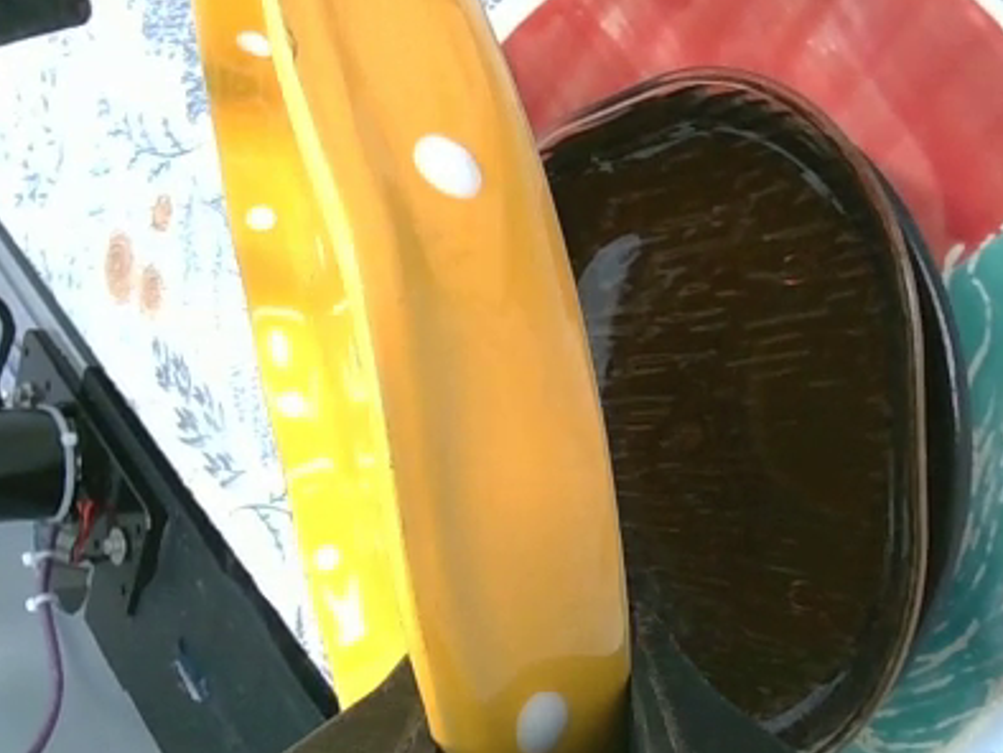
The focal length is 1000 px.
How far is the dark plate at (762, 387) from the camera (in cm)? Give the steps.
Physical span ≈ 13.0 cm
Edge pixels: (710, 74), (846, 742)
Apparent span = √((846 − 710)² + (742 − 74)²) = 682 px
Depth = focal length × physical span / apparent span = 1000 × 13.0 / 682 = 19.1 cm
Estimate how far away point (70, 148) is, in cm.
55.5
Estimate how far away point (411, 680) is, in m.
0.109
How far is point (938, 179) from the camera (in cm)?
20.2
